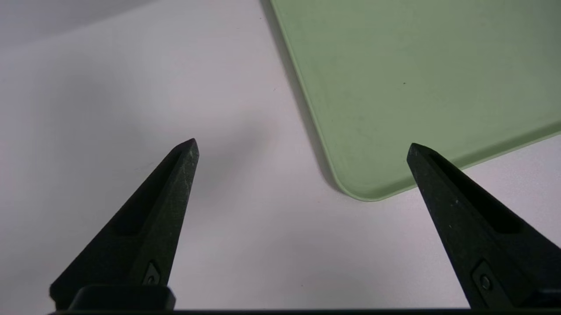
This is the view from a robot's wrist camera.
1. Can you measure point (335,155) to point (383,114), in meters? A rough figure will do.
around 0.05 m
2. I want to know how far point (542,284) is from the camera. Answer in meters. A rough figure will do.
around 0.06 m
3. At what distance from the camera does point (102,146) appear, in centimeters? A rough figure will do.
around 24 cm
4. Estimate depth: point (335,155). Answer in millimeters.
around 247 mm
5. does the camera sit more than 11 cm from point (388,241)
yep
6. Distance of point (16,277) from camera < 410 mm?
yep
